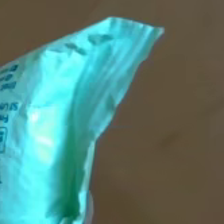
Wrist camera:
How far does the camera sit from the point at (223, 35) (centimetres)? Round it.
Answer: 39cm
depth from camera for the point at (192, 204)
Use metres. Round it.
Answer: 0.47m
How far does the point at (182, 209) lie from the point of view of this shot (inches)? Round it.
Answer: 19in
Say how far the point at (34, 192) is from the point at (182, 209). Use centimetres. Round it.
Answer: 41cm
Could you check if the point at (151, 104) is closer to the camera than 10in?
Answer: no
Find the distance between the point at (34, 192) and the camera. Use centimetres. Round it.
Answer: 8cm
